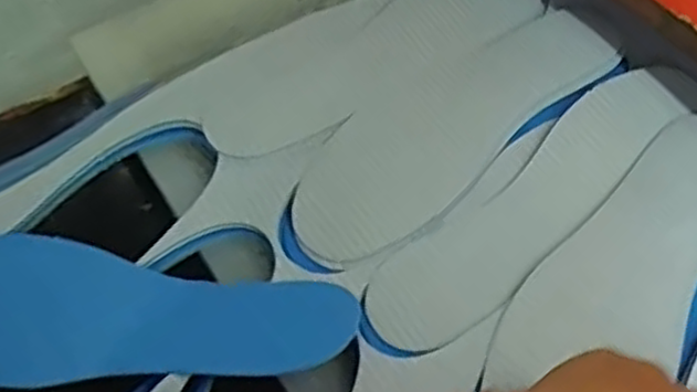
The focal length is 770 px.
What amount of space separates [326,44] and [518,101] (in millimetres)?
139

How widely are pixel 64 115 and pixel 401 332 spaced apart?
1.020 feet

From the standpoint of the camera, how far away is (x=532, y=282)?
0.435 metres

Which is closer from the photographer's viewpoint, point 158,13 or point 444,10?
point 444,10

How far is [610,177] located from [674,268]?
71 mm

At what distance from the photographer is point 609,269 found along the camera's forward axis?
434mm

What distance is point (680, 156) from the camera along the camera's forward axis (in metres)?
0.468

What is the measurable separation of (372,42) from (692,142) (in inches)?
9.11

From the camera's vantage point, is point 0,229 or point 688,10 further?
point 0,229

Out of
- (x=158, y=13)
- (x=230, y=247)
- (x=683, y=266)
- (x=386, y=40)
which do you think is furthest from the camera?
(x=158, y=13)

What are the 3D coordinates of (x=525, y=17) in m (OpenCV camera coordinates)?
(0.132, -0.134, 0.562)

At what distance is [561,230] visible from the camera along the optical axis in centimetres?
45.0

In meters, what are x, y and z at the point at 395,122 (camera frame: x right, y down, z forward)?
(0.032, -0.050, 0.518)

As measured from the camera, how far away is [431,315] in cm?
44.0

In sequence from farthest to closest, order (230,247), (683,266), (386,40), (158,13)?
(158,13), (386,40), (230,247), (683,266)

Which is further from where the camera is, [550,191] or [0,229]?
[0,229]

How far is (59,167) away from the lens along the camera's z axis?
54.5 cm

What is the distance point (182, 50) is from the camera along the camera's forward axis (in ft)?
2.174

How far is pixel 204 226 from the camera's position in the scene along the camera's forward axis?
48.9 centimetres

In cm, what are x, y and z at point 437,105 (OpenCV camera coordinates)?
(6.2, -6.2, 52.5)

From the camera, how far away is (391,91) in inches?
20.93

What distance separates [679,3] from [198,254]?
338mm

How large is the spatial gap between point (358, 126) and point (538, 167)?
0.403 feet
